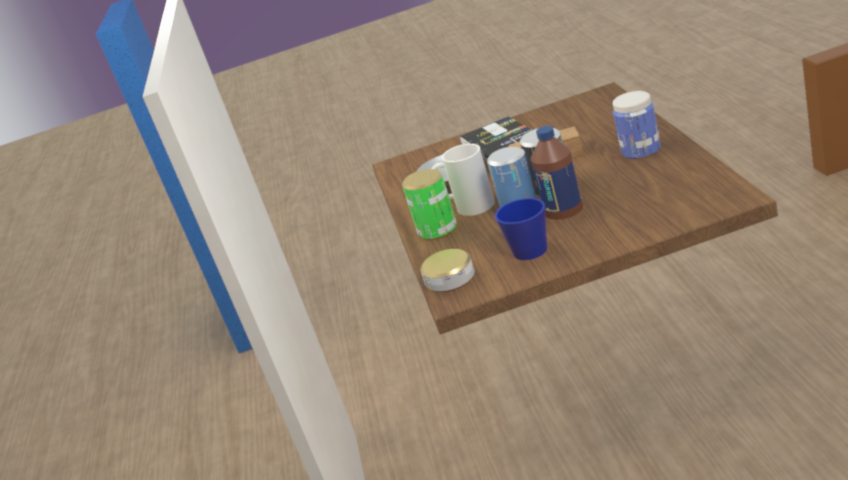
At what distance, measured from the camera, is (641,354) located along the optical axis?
7.924 feet

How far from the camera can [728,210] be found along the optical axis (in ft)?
5.118

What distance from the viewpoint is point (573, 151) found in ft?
6.187

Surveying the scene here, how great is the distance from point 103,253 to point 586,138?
2.605 meters

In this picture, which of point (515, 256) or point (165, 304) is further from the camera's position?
point (165, 304)

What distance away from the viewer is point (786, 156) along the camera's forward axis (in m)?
3.087

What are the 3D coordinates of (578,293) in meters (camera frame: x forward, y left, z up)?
(2.733, -0.434, -0.150)

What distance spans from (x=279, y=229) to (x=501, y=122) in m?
1.755

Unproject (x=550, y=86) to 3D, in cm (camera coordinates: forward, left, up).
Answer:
(420.8, -54.7, 66.3)

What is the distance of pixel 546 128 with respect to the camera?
5.410 ft

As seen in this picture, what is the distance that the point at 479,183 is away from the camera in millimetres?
1773

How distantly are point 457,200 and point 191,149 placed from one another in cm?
56.3

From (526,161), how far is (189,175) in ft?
2.011

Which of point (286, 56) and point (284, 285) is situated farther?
point (286, 56)

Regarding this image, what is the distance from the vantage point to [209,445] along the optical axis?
8.497 ft

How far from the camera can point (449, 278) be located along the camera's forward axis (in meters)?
1.567

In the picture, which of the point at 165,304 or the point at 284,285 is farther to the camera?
the point at 165,304
